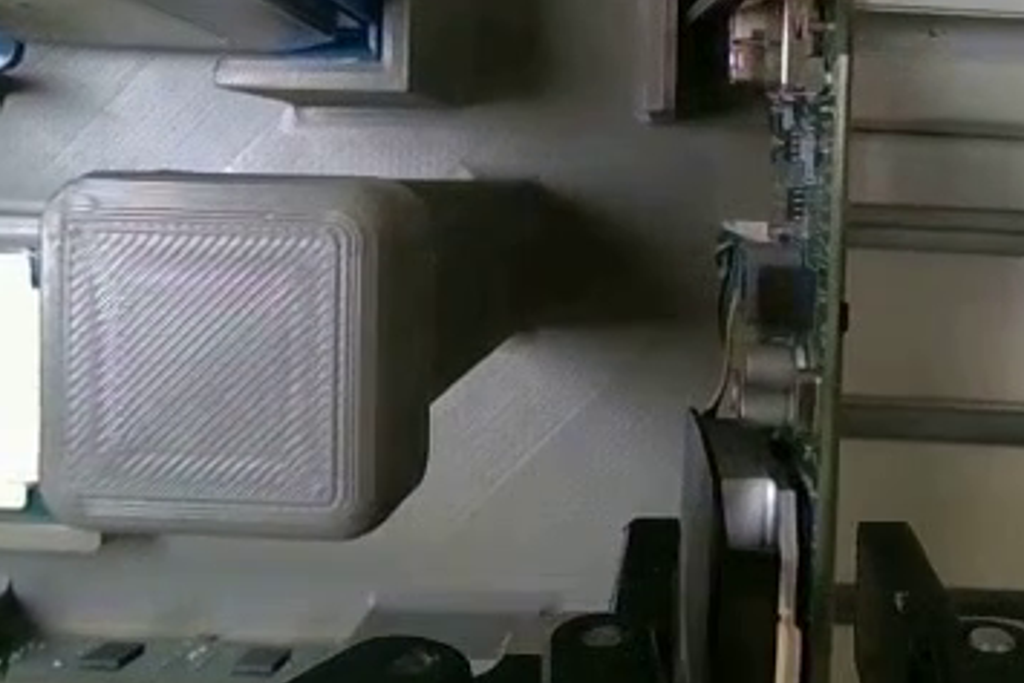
**Question:** Which edge of the image, right or left, should be trimmed inward to remove the gpu while keeping the grey ribbed block at pixel <232, 353>?
**Answer:** right

**Question:** Compared with the gpu, does the grey ribbed block at pixel <232, 353> need the focus ring turned more toward infinity?
**Answer:** no

**Question:** Someone faces the lens and wants the grey ribbed block at pixel <232, 353>. Starting from the gpu, which way should they reach, their right or left?
**Answer:** right

